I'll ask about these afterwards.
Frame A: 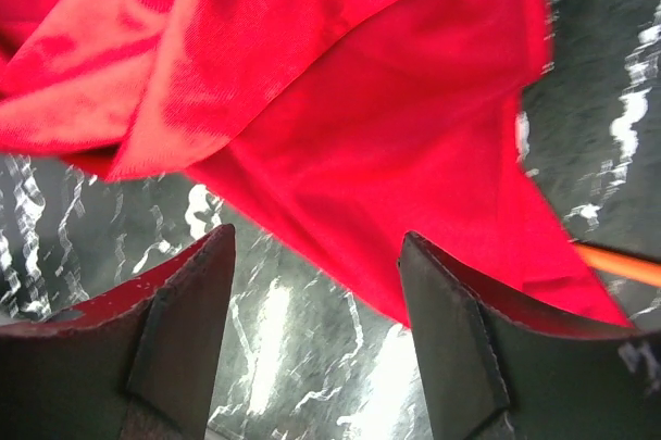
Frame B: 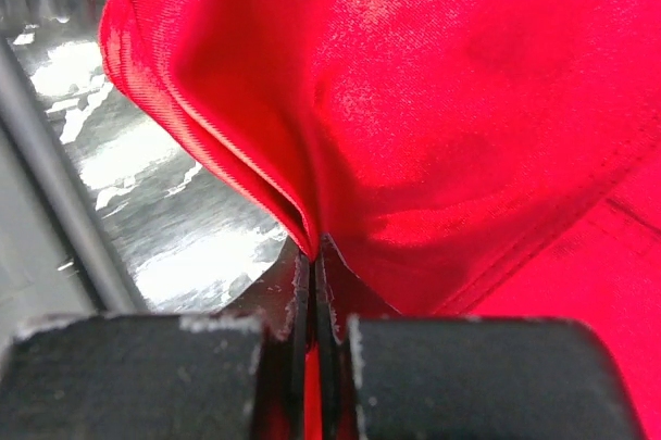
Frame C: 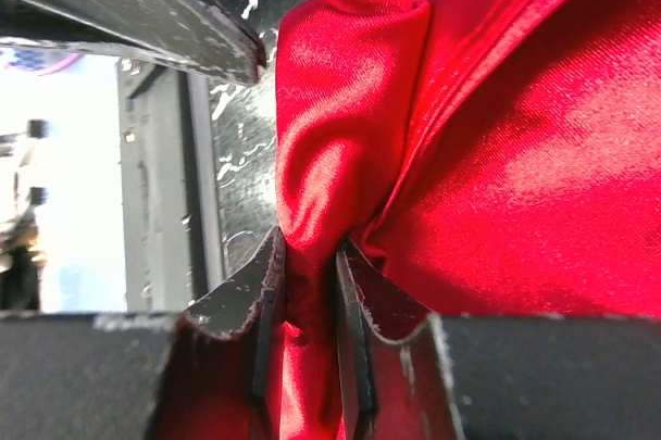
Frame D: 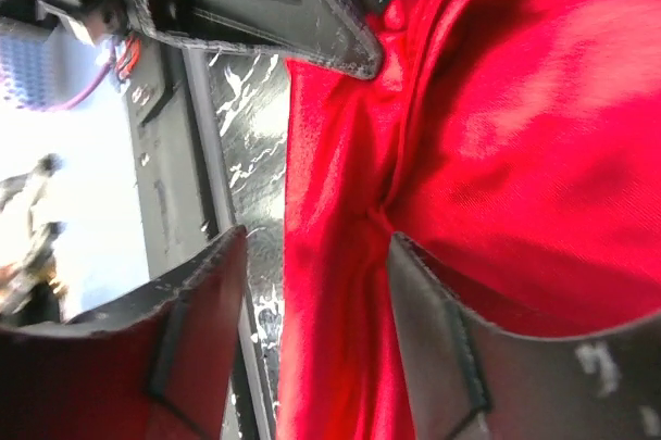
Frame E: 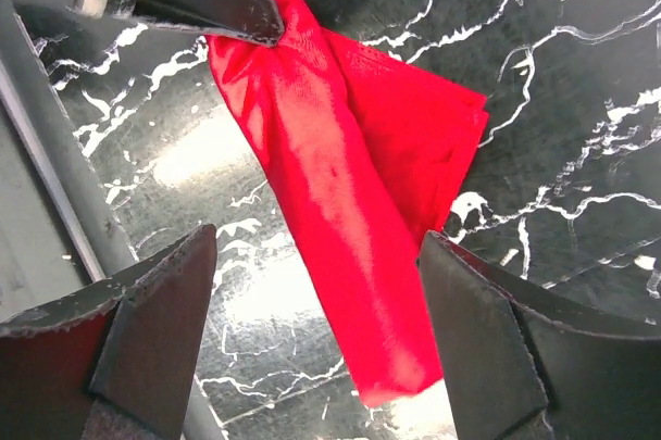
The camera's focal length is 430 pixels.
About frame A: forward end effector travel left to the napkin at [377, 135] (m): 0.06
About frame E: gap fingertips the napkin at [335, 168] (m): 0.06
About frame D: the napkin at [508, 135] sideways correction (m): 0.06 right
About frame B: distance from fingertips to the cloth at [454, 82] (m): 0.07
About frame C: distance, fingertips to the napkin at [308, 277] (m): 0.03
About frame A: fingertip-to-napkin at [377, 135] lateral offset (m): 0.03 right
